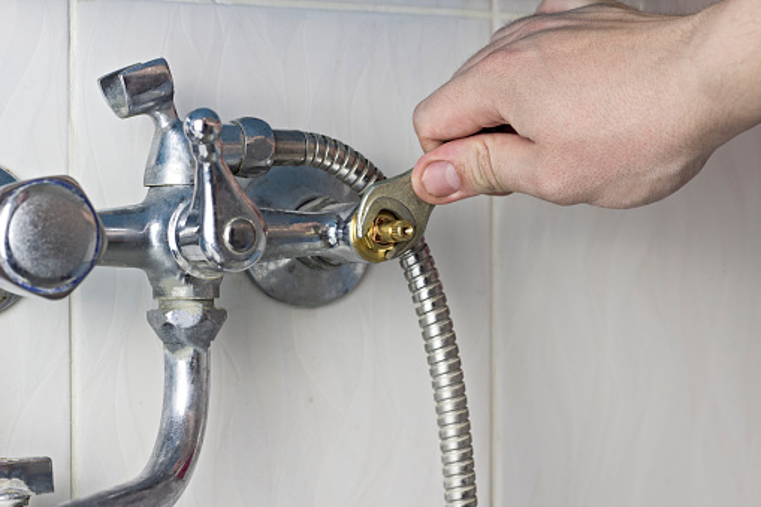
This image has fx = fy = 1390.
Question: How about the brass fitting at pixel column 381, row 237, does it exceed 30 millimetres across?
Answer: No.

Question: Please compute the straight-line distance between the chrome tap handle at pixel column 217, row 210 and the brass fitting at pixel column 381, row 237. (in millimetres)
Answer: Approx. 98 millimetres.

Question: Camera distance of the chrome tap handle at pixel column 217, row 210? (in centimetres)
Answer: Approx. 57.4 centimetres.

